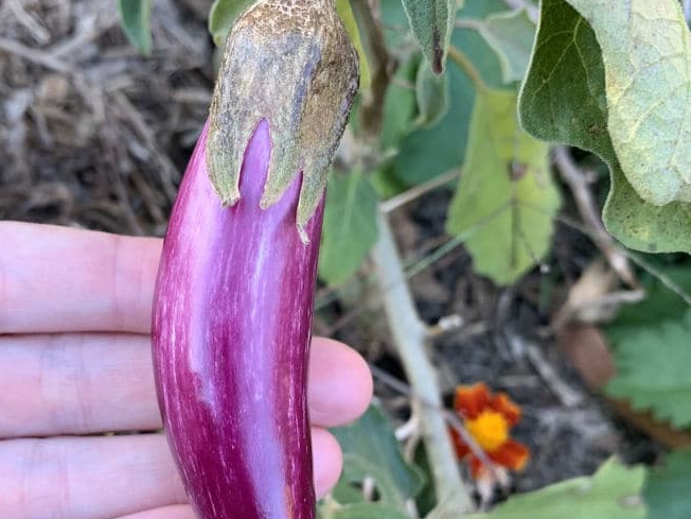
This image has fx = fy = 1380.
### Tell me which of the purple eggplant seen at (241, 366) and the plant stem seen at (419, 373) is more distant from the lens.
plant stem

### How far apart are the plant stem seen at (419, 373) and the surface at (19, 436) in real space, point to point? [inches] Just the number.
4.3

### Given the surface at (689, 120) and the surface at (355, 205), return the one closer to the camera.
surface at (689, 120)

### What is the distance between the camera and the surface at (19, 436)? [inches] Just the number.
11.6

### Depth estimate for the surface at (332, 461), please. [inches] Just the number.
11.0

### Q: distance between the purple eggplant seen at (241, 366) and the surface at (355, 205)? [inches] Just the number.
4.7

